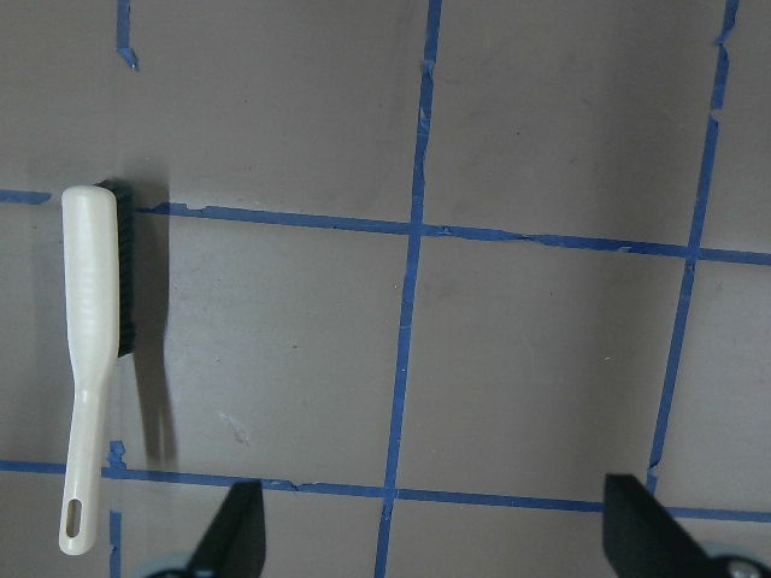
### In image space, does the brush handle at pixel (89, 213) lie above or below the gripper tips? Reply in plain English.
In the photo, the brush handle at pixel (89, 213) is above the gripper tips.

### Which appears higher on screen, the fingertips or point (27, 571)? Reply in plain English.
In the picture, the fingertips appear higher than point (27, 571).

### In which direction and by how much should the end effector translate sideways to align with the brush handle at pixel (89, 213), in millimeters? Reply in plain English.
I'd say 231 mm to the left.

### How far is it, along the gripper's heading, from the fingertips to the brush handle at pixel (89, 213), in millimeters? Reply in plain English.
Around 259 mm to go.

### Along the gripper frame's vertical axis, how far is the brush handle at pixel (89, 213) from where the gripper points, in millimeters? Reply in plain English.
Around 85 mm up, I think.

